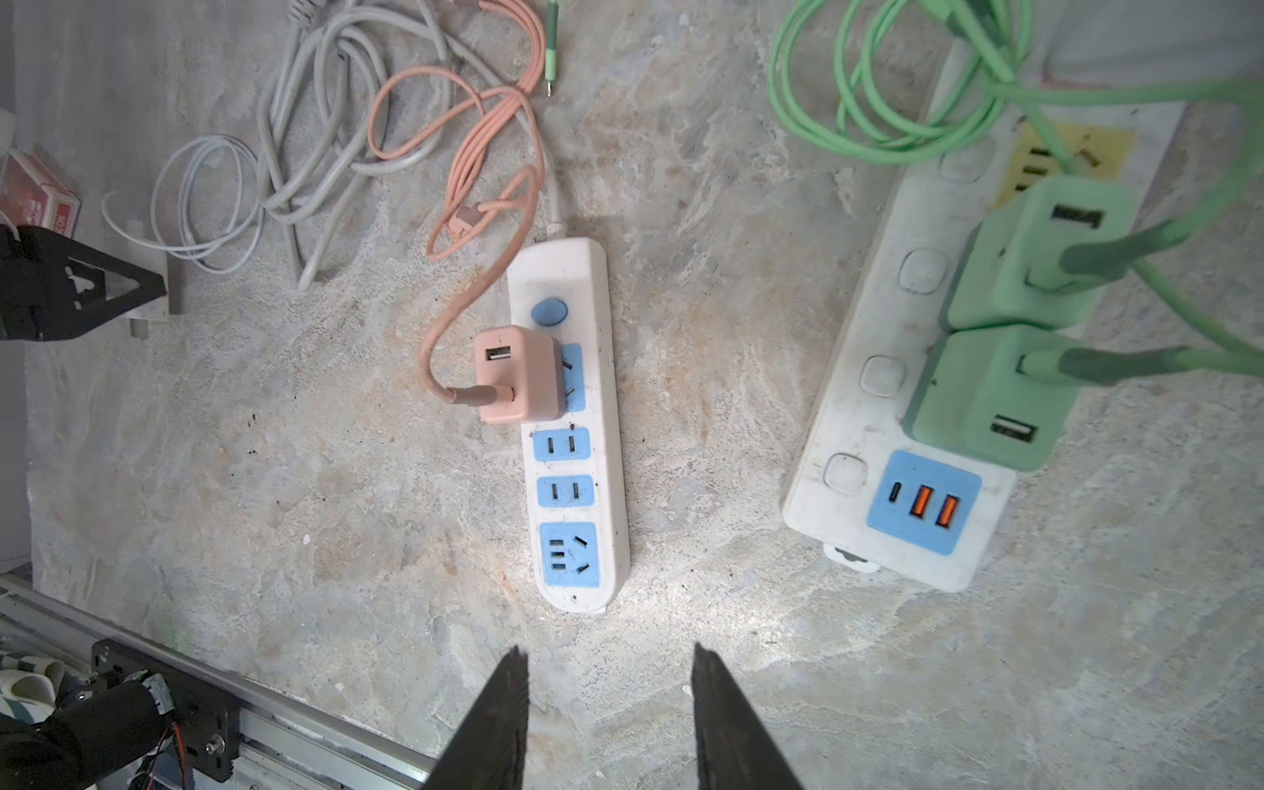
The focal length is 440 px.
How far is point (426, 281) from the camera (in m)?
0.307
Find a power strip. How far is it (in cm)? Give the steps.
Location: (582, 439)
Edge pixels: (522, 431), (618, 422)
Size in pixels = √((618 - 522)² + (431 - 422)²) = 96 px
Actual size ≈ 5.5 cm
Distance from the camera = focal length · actual size / size in pixels = 440 · 5.5 / 96 = 25.2 cm
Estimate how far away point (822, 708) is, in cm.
23.7
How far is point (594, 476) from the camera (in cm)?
24.2
